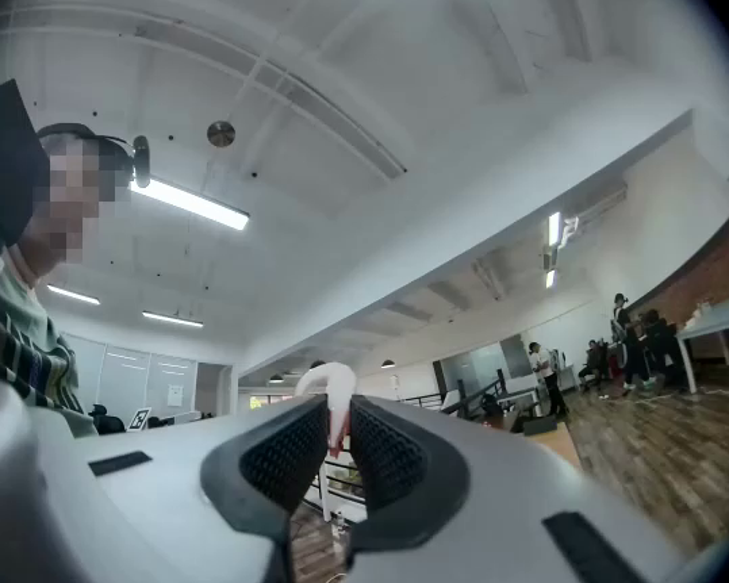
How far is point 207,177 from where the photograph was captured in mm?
1871

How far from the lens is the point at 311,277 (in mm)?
3036

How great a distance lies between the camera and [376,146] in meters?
1.84

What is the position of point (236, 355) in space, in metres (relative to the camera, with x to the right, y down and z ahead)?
(-3.353, 1.672, 4.583)

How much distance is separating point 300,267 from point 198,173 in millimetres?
2077

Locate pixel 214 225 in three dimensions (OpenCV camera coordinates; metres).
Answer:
(-2.223, -1.026, 2.514)

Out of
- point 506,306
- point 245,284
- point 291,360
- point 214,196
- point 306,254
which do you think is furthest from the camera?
point 291,360

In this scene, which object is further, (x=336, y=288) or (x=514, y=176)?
(x=336, y=288)

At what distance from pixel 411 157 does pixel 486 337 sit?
6.49 meters

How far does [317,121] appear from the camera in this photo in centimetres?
153.1

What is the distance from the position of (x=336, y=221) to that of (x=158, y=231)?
9.487 feet

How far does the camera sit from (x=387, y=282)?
1.96m

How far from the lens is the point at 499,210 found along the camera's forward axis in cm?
136.3

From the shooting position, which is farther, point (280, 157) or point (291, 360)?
point (291, 360)

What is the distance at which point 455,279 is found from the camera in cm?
496.6

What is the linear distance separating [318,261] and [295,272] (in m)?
0.72

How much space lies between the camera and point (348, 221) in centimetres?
269.7

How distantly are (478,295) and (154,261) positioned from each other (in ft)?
27.34

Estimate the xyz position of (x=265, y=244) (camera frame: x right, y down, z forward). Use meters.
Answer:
(-1.633, -0.807, 3.122)

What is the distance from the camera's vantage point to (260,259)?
133.78 inches

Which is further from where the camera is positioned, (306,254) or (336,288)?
(306,254)

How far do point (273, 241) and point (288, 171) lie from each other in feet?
4.29

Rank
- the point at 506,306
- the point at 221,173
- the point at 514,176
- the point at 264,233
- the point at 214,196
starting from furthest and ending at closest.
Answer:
the point at 506,306
the point at 264,233
the point at 214,196
the point at 221,173
the point at 514,176
